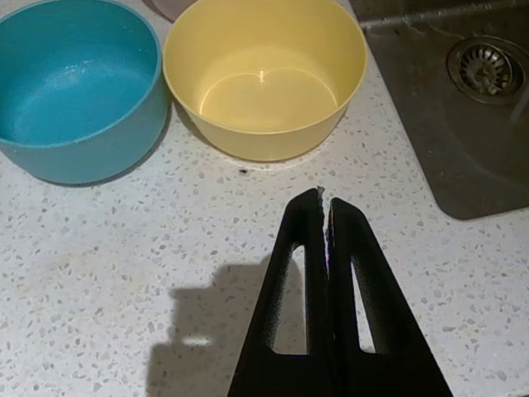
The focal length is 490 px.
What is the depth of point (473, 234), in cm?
29.2
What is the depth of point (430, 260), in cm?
28.4
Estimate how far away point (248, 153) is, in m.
0.297
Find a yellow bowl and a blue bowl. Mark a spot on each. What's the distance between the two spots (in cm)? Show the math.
Yellow bowl: at (263, 69), depth ≈ 34.0 cm
Blue bowl: at (64, 89), depth ≈ 33.4 cm
Difference across the image ≈ 13.7 cm
Depth difference = 34.0 − 33.4 = 0.6 cm
Total distance = √(difference across the image² + depth difference²) = √(13.7² + 0.6²) = 13.7 cm
